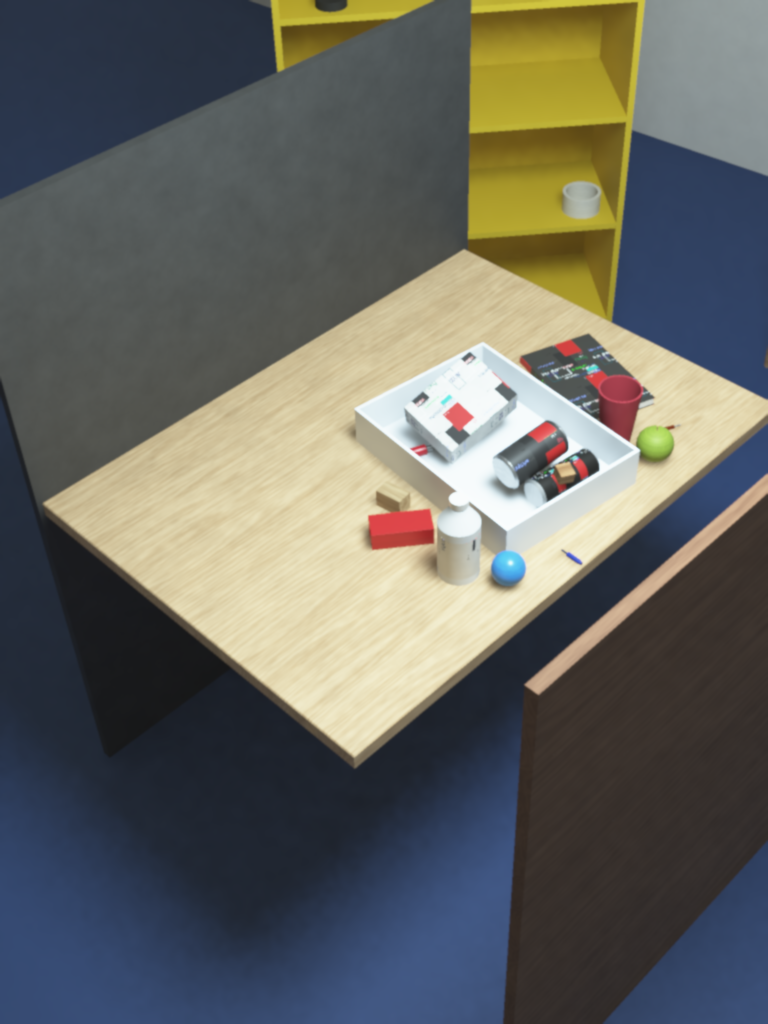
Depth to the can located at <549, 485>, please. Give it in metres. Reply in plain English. Along the camera's viewing axis, the can located at <549, 485> is 2.25 metres out.
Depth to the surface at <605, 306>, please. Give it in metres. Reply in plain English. Along the camera's viewing axis, the surface at <605, 306> is 3.41 metres out.
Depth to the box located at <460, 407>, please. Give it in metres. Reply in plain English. Along the camera's viewing axis, the box located at <460, 407> is 2.34 metres out.
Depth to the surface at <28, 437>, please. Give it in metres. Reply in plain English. Along the camera's viewing axis, the surface at <28, 437> is 2.24 metres out.
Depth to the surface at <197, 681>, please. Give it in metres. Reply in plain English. Along the camera's viewing axis, the surface at <197, 681> is 2.92 metres out.
